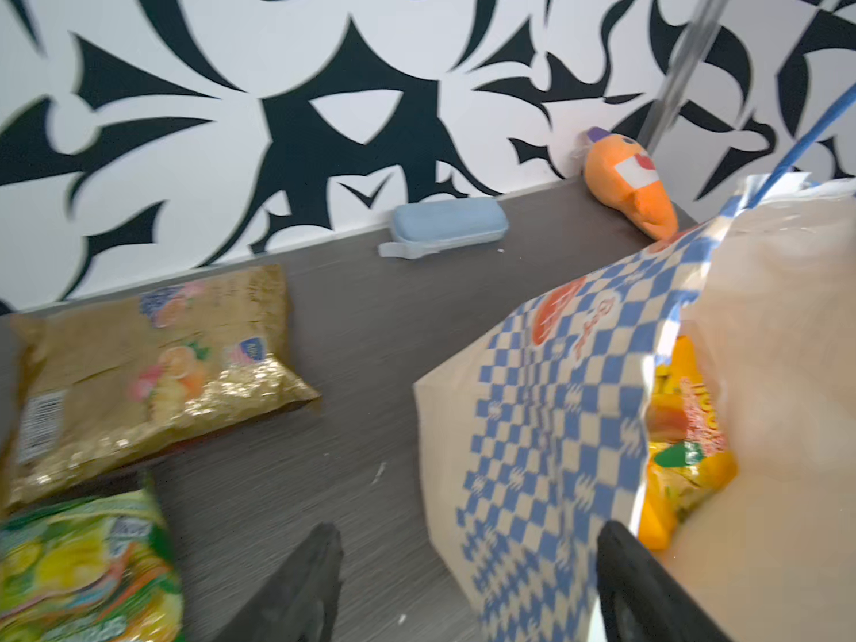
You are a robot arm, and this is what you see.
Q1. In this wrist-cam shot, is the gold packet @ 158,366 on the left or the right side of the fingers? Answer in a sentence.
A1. The side of the gripper that the gold packet @ 158,366 is on is the left.

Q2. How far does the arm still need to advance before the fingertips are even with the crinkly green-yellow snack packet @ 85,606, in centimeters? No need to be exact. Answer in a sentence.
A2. Only counting the approach direction, the crinkly green-yellow snack packet @ 85,606 is forward of the fingertip plane by 10 cm.

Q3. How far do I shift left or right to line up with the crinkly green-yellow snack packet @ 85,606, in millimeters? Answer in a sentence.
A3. Measured left/right from the fingertips, the crinkly green-yellow snack packet @ 85,606 sits 266 mm to the left.

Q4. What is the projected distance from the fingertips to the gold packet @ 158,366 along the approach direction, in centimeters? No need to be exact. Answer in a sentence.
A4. Along the gripper's pointing direction, the gold packet @ 158,366 lies ahead of the fingertips by 24 cm.

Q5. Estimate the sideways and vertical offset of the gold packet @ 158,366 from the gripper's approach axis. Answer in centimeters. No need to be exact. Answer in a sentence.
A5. The gripper should go 28 cm to the left and 10 cm down.

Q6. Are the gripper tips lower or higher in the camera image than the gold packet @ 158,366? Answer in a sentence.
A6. In the camera image, the gripper tips appear lower than the gold packet @ 158,366.

